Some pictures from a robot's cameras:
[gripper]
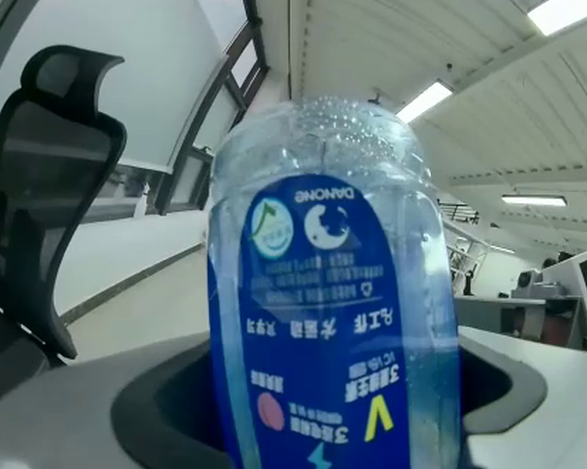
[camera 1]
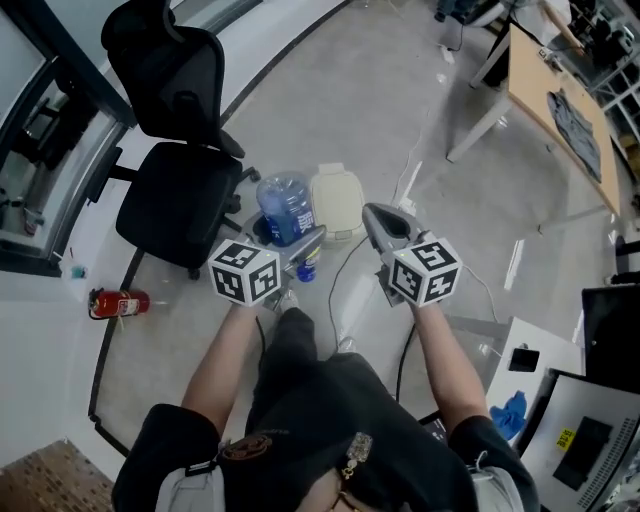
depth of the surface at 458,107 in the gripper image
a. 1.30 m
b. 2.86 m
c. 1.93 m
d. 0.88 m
c
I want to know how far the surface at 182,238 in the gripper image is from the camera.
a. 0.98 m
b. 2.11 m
b
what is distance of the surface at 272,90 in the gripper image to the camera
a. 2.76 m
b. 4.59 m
a
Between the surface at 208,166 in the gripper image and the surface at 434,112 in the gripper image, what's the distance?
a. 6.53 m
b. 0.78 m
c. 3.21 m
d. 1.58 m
c
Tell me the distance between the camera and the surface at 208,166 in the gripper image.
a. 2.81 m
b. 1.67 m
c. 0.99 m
a
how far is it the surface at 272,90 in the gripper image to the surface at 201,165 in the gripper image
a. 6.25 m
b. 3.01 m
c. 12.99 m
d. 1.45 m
d
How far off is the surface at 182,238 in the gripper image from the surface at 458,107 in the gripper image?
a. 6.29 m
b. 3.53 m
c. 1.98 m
b
